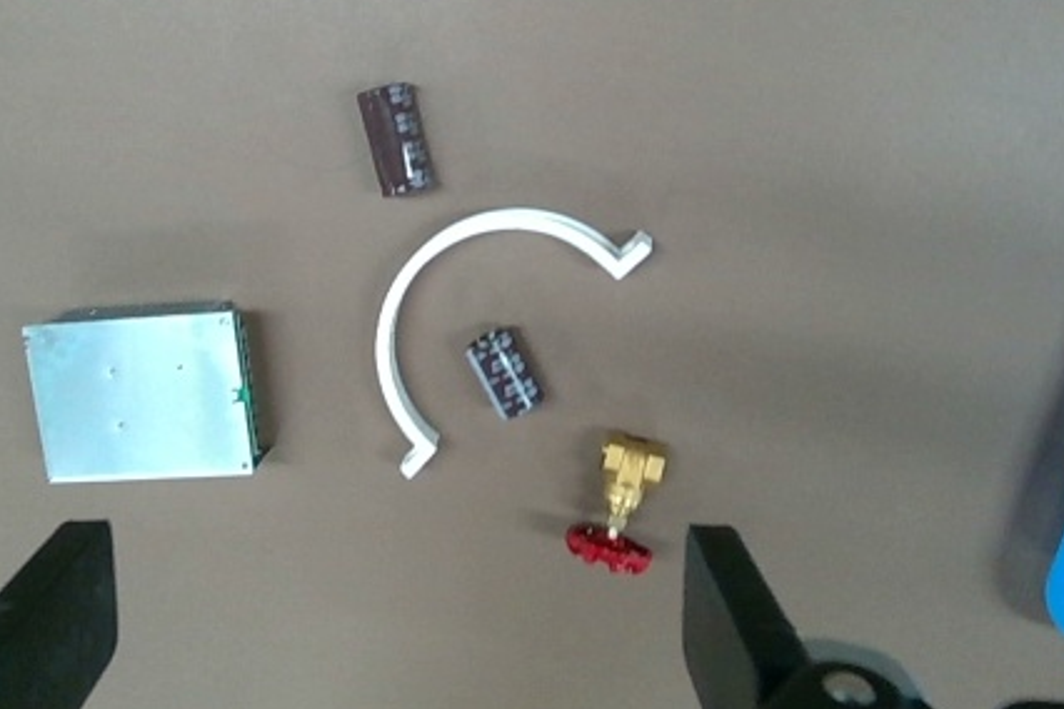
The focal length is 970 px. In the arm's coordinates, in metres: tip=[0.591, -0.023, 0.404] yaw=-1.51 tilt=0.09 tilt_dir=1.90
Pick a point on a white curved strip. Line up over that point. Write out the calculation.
White curved strip: pixel (555, 225)
Where the gripper would land: (507, 239)
Gap right in the picture ≈ 0.028 m
Gap up in the picture ≈ 0.010 m
Picture right, in the arm's axes = (cos(yaw), sin(yaw)) = (cos(-1.51), sin(-1.51)) = (0.061, -0.998)
Picture up, in the arm's axes = (-sin(yaw), cos(yaw)) = (0.998, 0.061)
Move = gap right × picture right + gap up × picture up = 0.028 × (0.061, -0.998) + 0.010 × (0.998, 0.061) = (0.012, -0.027) m
New position = tip + move = (0.591, -0.023) + (0.012, -0.027) = (0.603, -0.050) m
Distance to move = √(0.012² + (-0.027)²) = 0.030 m
Lined up before moving (within 0.02 m)? 0.030 ≥ 0.02, so no
